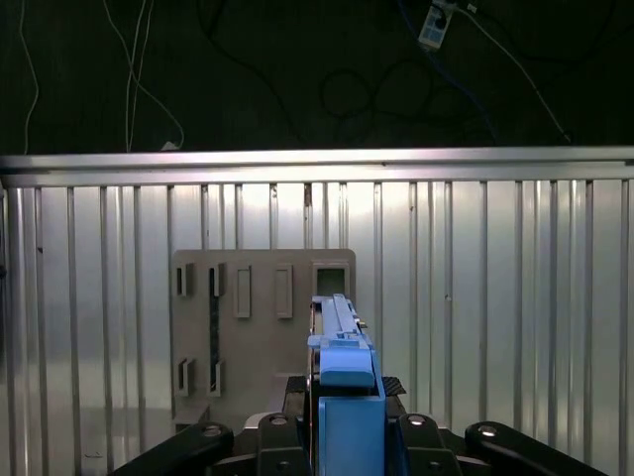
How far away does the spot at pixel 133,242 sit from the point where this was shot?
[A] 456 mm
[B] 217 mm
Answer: [A] 456 mm
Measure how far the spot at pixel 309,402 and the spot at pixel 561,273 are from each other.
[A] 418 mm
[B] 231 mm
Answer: [A] 418 mm
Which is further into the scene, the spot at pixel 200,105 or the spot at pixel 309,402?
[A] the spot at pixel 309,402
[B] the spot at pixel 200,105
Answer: [B] the spot at pixel 200,105
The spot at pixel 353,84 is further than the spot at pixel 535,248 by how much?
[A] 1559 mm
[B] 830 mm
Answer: [B] 830 mm
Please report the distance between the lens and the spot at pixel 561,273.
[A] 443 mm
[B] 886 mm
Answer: [A] 443 mm
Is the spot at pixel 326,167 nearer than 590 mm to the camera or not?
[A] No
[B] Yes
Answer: [B] Yes
